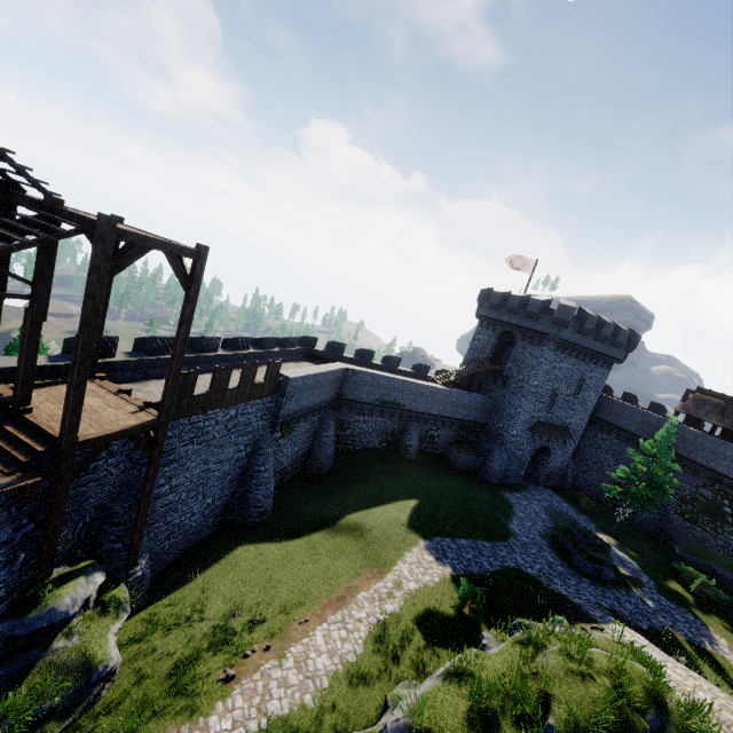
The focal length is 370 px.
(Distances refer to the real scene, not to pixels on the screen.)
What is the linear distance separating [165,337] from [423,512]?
18.9 metres

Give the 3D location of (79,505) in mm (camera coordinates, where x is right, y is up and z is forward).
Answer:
(-9400, -4559, 12008)

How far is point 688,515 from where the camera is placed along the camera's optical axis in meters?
32.6

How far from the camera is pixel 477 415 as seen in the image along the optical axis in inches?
1403

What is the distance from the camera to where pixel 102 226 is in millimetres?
8578

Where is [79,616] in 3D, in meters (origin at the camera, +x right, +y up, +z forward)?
(-8.98, -7.84, 11.48)

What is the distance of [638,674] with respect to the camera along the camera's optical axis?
947 centimetres

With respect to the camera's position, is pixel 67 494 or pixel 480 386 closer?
pixel 67 494

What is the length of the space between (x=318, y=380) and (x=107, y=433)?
1477 cm

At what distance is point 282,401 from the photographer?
70.1ft

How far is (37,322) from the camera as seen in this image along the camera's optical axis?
9.89m

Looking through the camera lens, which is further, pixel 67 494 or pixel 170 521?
pixel 170 521

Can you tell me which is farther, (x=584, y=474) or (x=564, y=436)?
(x=584, y=474)

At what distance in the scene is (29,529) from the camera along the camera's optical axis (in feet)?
32.8

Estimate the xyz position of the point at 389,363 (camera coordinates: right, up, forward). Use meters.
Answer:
(2.25, 0.27, 35.09)

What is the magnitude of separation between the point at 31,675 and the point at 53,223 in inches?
472

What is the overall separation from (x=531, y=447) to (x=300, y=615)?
27.8m

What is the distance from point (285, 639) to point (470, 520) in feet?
51.1

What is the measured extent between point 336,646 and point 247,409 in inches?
436

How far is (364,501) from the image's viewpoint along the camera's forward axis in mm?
25188

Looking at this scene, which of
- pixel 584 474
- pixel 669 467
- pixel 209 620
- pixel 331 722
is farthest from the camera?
pixel 584 474

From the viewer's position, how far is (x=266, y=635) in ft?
45.3

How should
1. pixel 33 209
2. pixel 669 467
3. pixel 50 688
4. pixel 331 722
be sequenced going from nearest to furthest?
1. pixel 33 209
2. pixel 50 688
3. pixel 331 722
4. pixel 669 467
